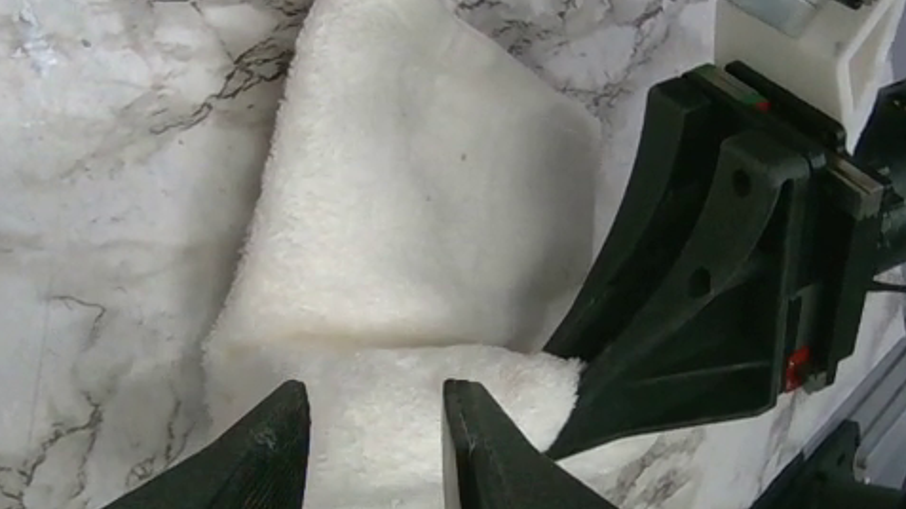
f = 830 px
1. Is the gripper going to be short of the white towel at [415, 264] even after moving 0.07 m in the direction it points?
Yes
2. side-to-side offset of the white towel at [415, 264] from fingertips
Use meters.
right: 0.009
